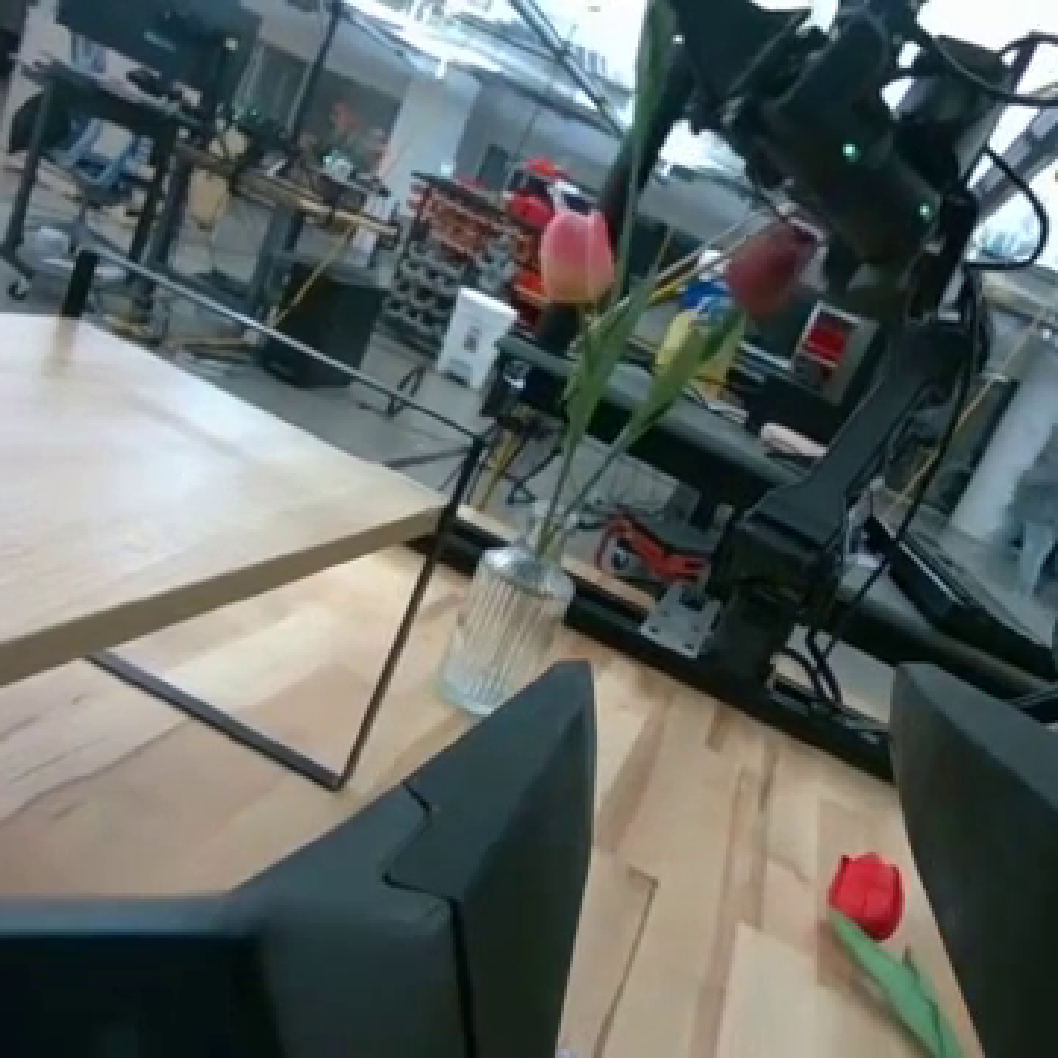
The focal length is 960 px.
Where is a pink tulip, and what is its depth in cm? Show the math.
Location: (577, 245)
Opposite edges: (577, 213), (577, 304)
Span in pixels = 304 - 213 = 91 px
True span ≈ 5.3 cm
Depth = focal length · true span / span in pixels = 960 · 5.3 / 91 = 55.9 cm
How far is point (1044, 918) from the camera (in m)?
0.072
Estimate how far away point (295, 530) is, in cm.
30.6
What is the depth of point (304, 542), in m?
0.307
